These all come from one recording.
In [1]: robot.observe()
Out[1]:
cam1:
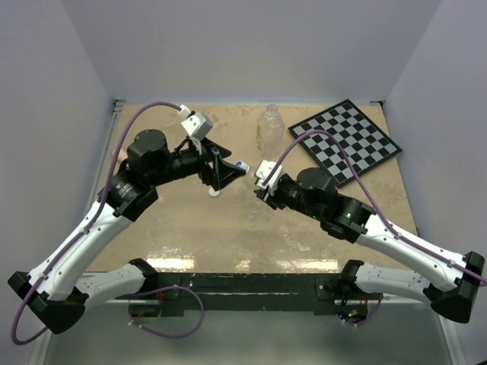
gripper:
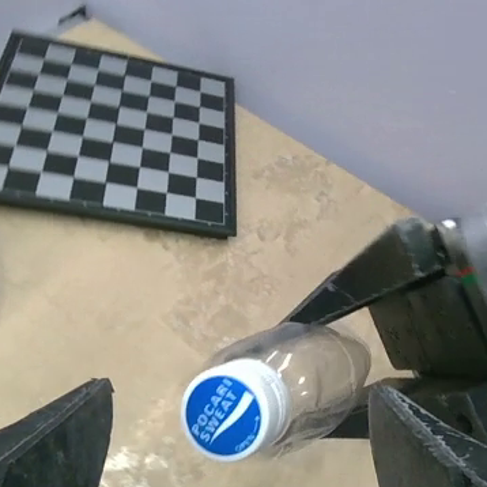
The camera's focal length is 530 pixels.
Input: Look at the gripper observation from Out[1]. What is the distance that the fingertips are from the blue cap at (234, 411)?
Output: 1.5 centimeters
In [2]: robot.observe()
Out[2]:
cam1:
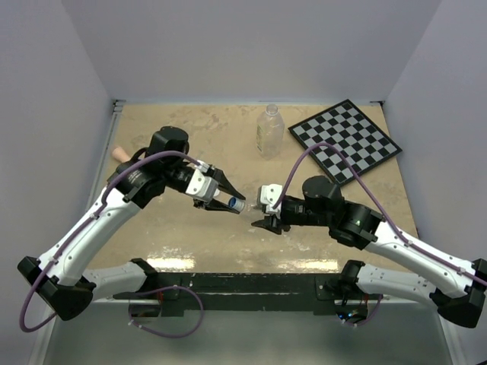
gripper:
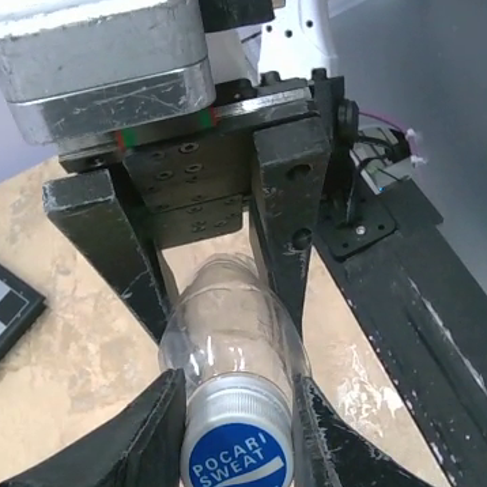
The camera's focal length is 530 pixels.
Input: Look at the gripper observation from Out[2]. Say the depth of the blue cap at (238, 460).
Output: 13.0 centimeters
